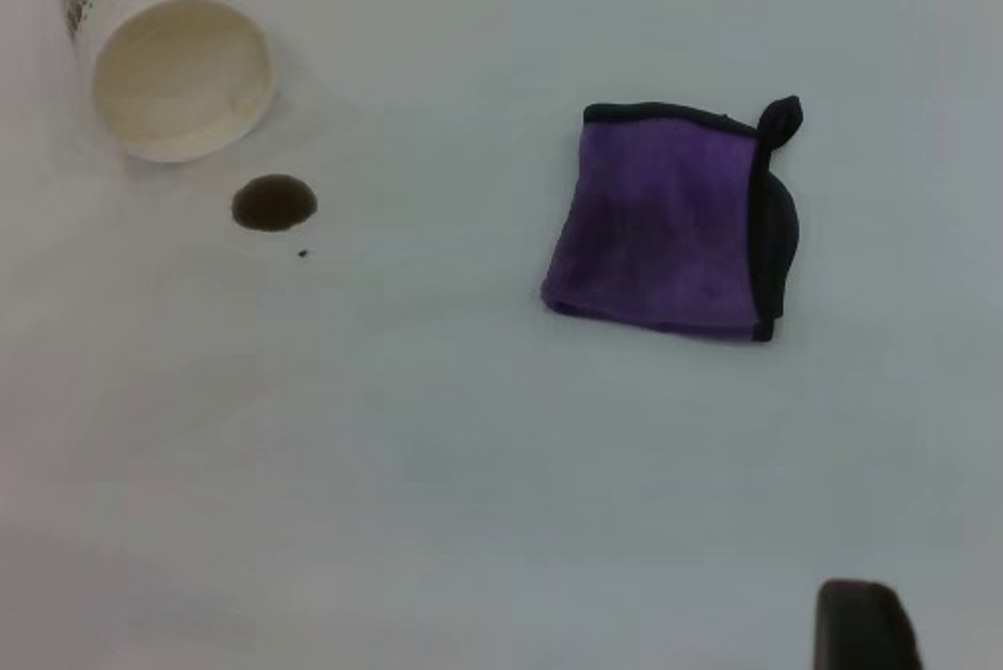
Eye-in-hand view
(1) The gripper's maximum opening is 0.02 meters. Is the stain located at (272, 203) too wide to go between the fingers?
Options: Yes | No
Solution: Yes
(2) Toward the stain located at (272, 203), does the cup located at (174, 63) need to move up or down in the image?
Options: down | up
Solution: down
